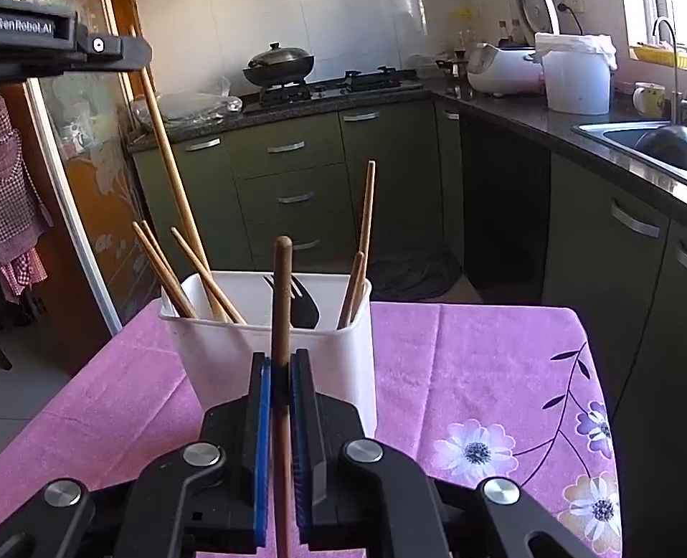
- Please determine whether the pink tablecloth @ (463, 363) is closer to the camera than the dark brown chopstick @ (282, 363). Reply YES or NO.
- NO
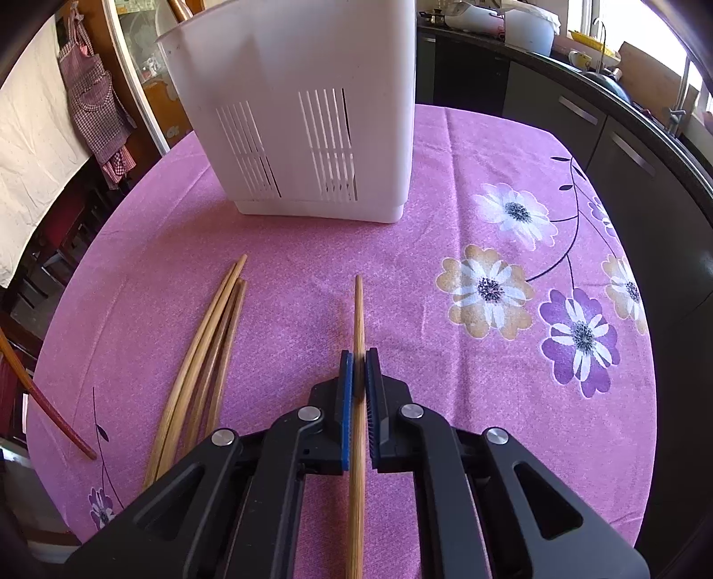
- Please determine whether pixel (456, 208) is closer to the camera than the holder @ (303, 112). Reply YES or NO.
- NO
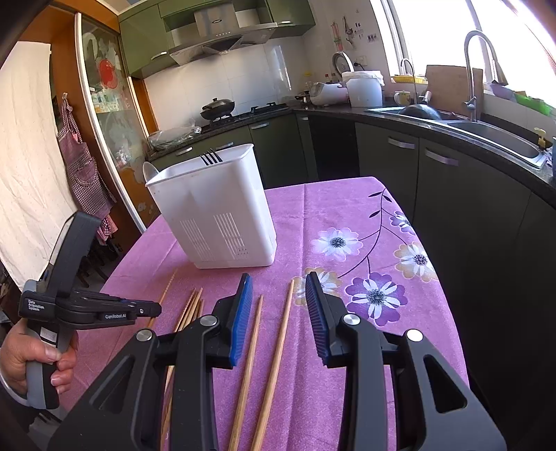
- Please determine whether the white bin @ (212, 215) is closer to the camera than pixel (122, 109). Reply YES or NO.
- YES
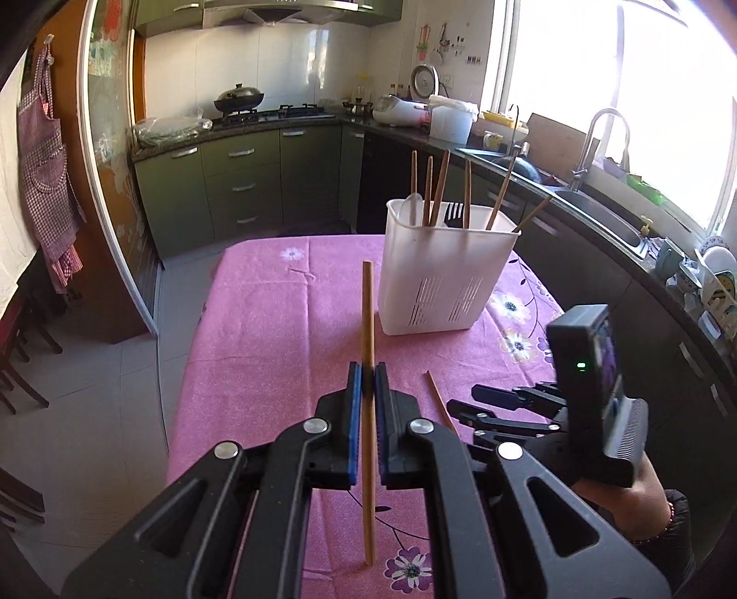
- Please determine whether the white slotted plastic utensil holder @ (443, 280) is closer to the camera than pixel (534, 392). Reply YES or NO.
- NO
